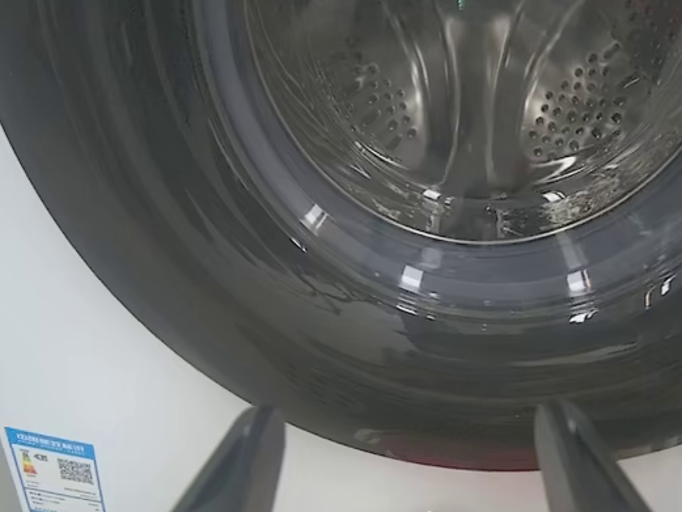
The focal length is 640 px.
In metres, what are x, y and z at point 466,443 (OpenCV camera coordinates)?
(0.083, 0.123, 0.401)

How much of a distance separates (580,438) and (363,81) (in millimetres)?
330

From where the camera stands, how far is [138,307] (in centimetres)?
39.7

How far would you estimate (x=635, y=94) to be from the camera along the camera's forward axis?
357 mm

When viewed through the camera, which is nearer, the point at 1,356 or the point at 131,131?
the point at 131,131

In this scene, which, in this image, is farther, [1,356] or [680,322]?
[1,356]

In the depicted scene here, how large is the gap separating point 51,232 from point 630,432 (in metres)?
0.382

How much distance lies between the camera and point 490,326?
389mm

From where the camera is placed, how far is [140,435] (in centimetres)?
50.3

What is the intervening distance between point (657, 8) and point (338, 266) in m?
0.222

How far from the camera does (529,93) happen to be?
0.378 metres

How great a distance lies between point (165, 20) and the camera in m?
0.343

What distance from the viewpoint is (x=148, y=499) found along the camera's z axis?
54.1 centimetres

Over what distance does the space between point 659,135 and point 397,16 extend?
0.529 ft

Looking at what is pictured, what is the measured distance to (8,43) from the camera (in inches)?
13.28

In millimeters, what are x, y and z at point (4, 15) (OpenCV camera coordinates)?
(-154, -110, 330)

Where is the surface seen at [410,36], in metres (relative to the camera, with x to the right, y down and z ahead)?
(0.041, -0.121, 0.376)

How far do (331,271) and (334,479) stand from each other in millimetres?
196

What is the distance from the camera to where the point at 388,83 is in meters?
0.390

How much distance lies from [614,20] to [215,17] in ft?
0.686
